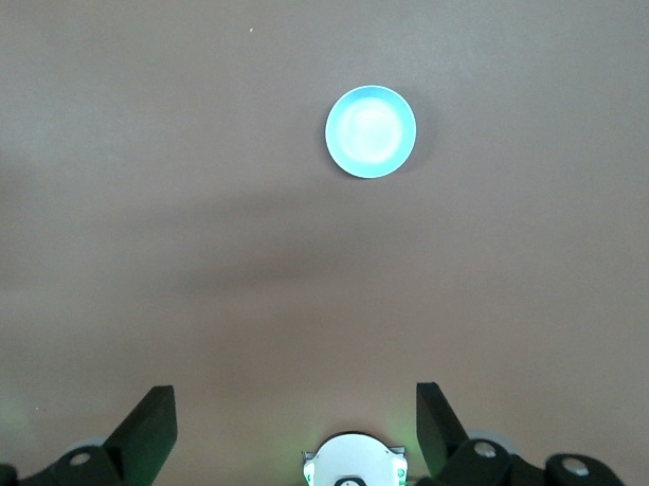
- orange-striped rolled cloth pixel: Orange-striped rolled cloth not visible.
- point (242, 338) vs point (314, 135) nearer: Point (314, 135).
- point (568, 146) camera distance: 56.8 cm.
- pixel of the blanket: No blanket in this image.
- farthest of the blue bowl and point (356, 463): Point (356, 463).
